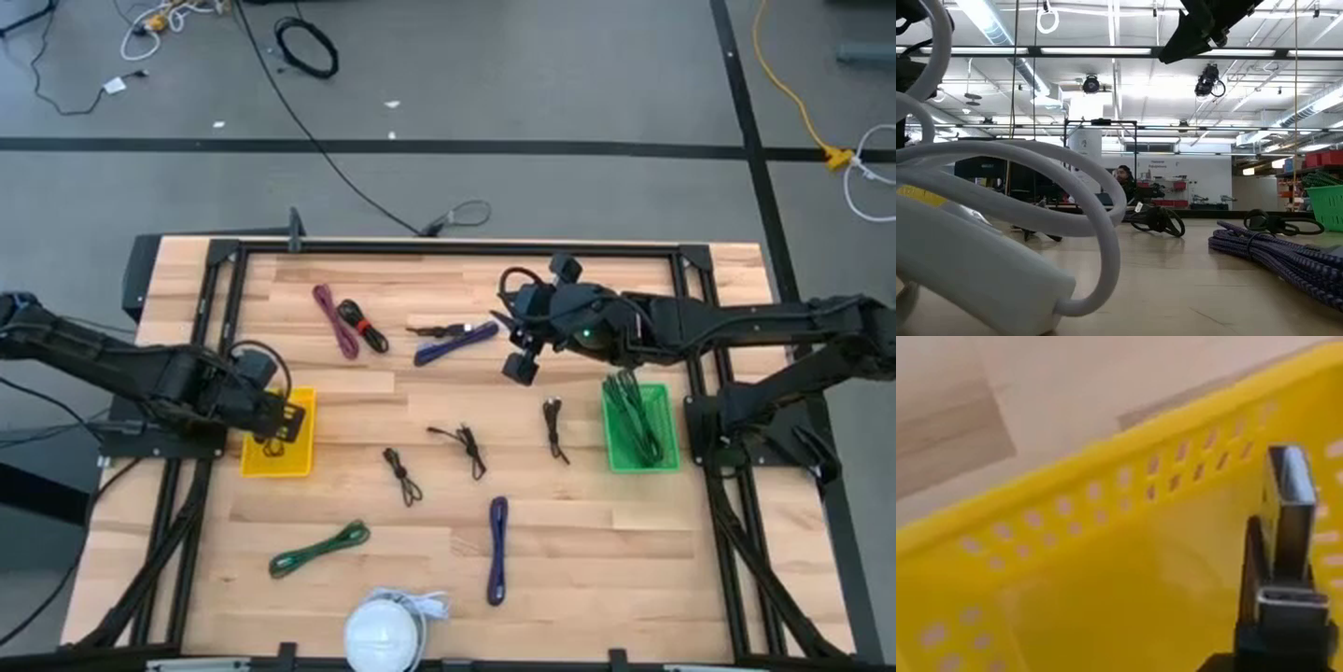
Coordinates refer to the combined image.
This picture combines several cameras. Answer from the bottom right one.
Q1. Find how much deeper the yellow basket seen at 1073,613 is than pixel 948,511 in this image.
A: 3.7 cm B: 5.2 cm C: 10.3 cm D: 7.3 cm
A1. B

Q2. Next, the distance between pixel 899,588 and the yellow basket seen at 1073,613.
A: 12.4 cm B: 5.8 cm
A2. B

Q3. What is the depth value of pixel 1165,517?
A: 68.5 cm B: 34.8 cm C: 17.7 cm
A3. C

